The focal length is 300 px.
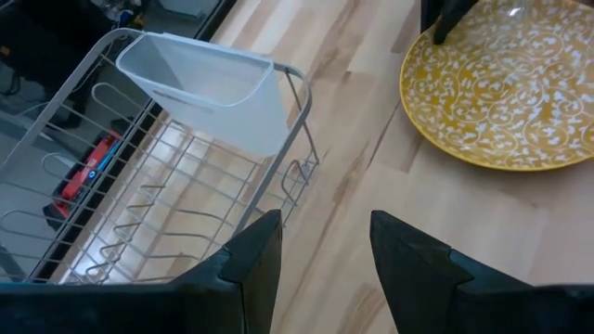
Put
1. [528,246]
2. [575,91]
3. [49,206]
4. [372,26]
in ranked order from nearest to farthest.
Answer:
[528,246] < [575,91] < [372,26] < [49,206]

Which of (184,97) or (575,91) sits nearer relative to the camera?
(184,97)

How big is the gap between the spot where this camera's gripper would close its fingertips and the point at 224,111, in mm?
189

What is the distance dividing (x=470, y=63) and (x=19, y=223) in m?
2.419

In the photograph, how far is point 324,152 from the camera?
37.6 cm

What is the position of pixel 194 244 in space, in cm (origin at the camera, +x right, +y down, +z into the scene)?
(-13.5, 9.6, 38.4)

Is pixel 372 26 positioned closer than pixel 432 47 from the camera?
No

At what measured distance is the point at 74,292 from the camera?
0.034 meters

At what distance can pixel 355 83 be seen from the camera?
400 mm

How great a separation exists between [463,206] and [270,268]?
0.283 metres

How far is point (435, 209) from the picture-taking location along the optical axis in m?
0.311

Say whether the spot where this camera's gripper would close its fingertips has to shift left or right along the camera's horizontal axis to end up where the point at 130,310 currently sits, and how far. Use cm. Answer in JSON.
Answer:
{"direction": "left", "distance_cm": 3.0}

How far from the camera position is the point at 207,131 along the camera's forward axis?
35.4cm

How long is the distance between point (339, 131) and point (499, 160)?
176 mm

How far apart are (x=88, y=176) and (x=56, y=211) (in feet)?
0.586

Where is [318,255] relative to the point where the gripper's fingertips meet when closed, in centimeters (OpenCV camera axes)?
(1.1, 7.5, 22.1)

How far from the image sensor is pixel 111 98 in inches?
78.42

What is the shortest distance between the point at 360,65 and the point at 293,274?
0.284 m

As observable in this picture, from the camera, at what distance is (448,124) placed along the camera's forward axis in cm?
32.9

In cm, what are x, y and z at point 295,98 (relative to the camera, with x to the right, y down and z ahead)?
(-0.5, -9.6, 40.7)

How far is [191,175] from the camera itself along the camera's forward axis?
427 millimetres

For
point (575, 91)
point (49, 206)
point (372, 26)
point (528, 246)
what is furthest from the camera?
point (49, 206)

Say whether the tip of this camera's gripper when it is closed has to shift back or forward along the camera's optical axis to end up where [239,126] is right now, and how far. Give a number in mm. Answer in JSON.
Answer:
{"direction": "forward", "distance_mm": 181}

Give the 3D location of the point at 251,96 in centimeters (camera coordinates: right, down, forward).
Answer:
(-4.0, -6.1, 25.0)

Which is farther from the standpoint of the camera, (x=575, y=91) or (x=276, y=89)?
(x=575, y=91)

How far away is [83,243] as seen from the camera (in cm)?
44.3

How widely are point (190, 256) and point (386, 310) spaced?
0.240 metres
